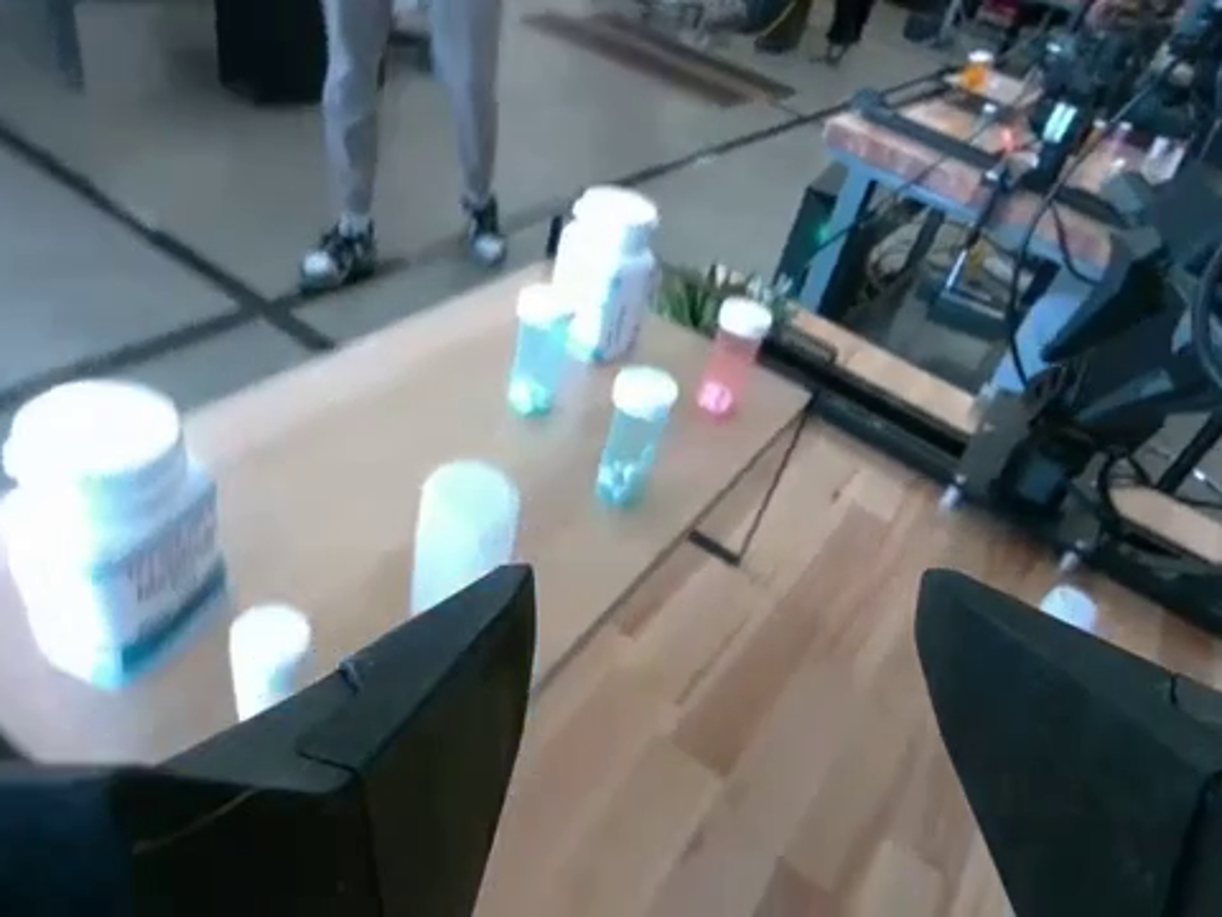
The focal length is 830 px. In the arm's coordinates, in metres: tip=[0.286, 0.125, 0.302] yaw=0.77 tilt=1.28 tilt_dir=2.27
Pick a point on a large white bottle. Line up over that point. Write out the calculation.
Large white bottle: at (98, 520)
Where the gripper would land: below the picture
Offset right in the picture: about -0.141 m
Offset up in the picture: about 0.086 m
Picture right, in the arm's axes = (cos(yaw), sin(yaw)) = (cos(0.77), sin(0.77)) = (0.718, 0.696)
Picture up, in the arm's axes = (-sin(yaw), cos(yaw)) = (-0.696, 0.718)
Move = offset right * picture right + offset up * picture up = -0.141 * (0.718, 0.696) + 0.086 * (-0.696, 0.718) = (-0.161, -0.036) m
New position = tip + move = (0.286, 0.125) + (-0.161, -0.036) = (0.125, 0.089) m
Length of the move = sqrt((-0.161)^2 + (-0.036)^2) = 0.165 m
Already lined up (within 0.02 m)? 0.165 >= 0.02, so no
